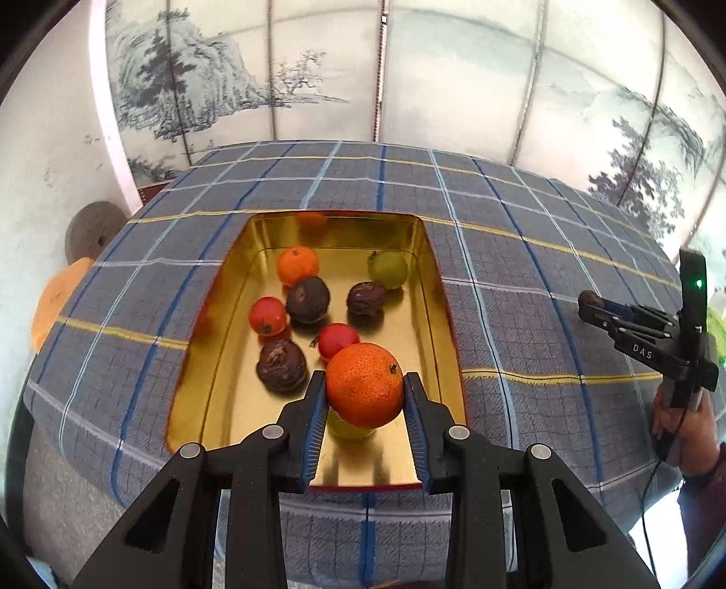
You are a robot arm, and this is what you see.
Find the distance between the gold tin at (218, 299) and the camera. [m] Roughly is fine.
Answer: Around 0.20 metres.
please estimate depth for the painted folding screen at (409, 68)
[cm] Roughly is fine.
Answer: About 62 centimetres.
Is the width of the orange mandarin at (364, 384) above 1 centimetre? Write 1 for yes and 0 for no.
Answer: 1
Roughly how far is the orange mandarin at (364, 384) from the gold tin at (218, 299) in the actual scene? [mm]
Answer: approx 160 millimetres
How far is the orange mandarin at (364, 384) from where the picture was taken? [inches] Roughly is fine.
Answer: The depth is 4 inches.
